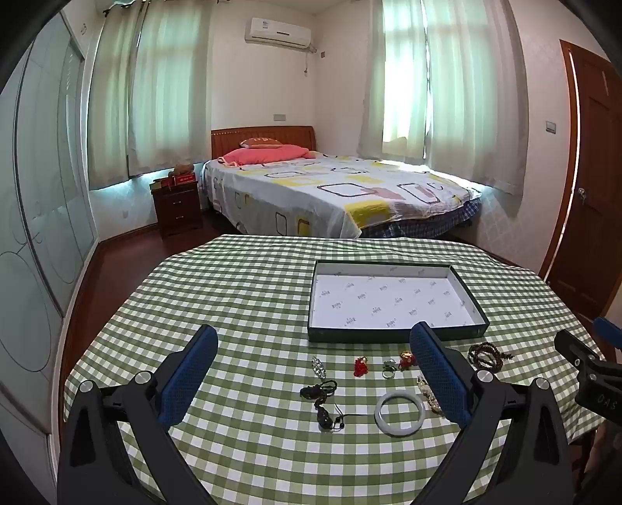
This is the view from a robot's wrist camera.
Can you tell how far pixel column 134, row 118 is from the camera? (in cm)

approximately 145.1 centimeters

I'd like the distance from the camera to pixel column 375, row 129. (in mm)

approximately 2020 millimeters

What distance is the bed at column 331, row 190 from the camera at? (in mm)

approximately 981 millimeters

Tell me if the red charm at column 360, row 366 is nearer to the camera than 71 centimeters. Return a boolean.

true

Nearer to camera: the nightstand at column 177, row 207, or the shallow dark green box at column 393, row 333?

the shallow dark green box

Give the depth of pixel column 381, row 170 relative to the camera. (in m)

approximately 1.674 meters

